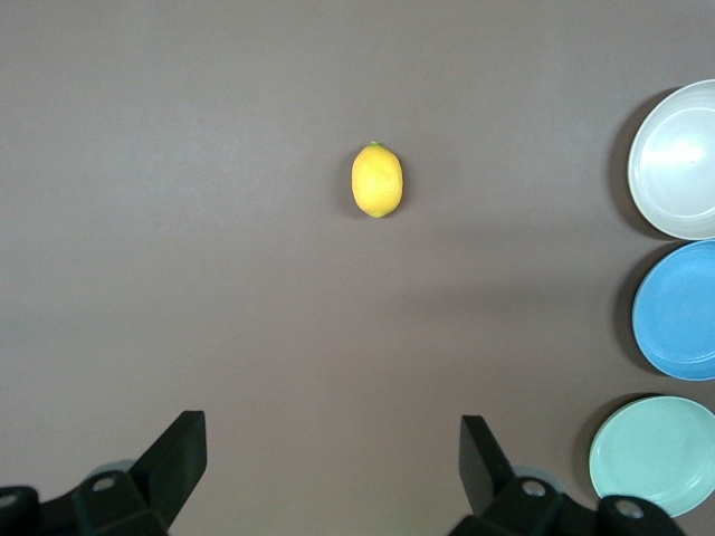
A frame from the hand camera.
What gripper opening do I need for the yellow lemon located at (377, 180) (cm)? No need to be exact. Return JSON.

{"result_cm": 6}

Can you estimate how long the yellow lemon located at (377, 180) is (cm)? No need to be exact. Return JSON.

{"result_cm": 9}

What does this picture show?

A yellow lemon sits on a plain grey surface with white, blue and pale green plates along the right side and black gripper parts at the bottom edge.

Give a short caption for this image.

Lemon and three plates on grey surface

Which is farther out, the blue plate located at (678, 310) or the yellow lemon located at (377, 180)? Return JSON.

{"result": "blue plate"}

